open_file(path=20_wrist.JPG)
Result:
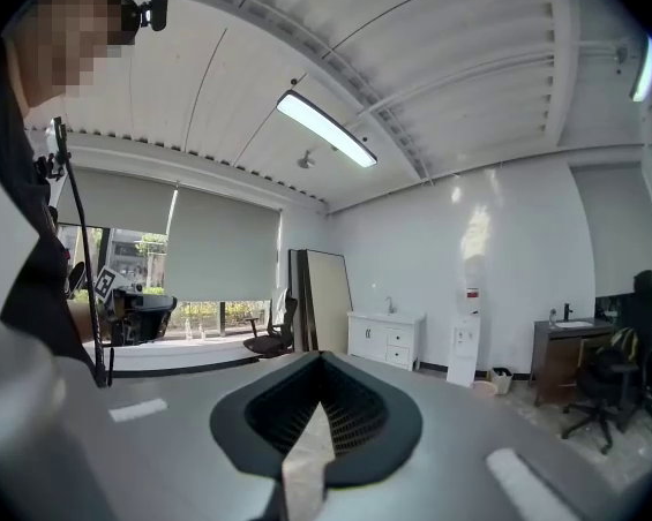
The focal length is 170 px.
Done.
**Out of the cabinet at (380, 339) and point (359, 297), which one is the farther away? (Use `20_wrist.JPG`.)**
point (359, 297)

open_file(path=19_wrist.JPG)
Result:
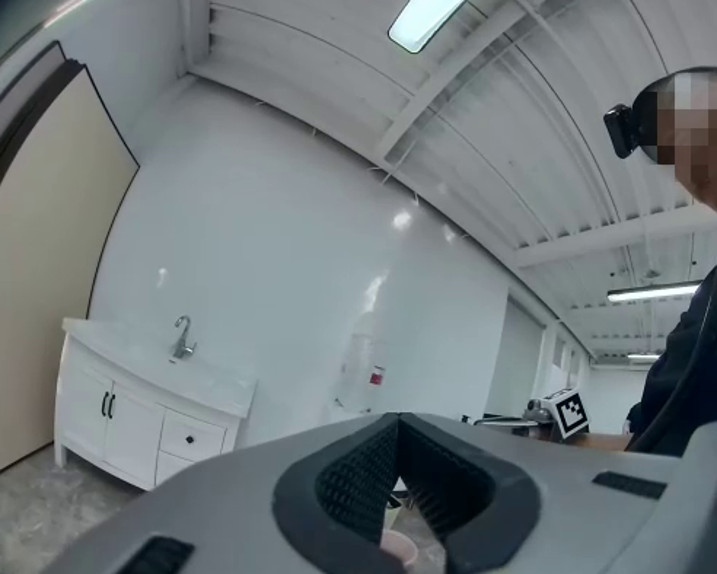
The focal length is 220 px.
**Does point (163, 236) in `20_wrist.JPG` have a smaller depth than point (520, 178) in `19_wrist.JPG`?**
no

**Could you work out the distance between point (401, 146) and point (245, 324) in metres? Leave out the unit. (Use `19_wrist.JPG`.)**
1.8

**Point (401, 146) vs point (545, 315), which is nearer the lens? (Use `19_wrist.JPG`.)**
point (401, 146)

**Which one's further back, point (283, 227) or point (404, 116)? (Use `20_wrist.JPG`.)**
point (283, 227)

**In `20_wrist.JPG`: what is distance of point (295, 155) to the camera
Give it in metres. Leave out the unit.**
2.1

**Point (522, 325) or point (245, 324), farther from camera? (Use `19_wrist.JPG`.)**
point (522, 325)

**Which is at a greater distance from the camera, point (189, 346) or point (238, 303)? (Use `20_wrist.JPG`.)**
point (238, 303)

